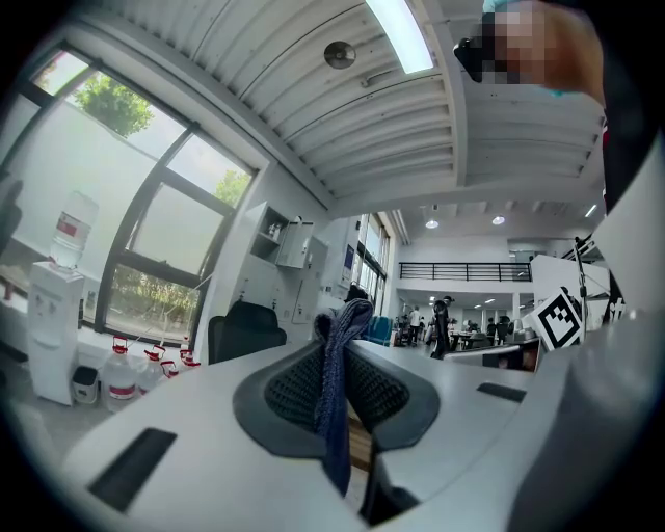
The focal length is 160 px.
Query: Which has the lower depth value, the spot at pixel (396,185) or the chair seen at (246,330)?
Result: The chair seen at (246,330)
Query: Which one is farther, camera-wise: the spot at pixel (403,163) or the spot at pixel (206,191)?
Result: The spot at pixel (403,163)
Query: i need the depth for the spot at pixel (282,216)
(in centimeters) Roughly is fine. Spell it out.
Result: One hundred thirty-three centimetres
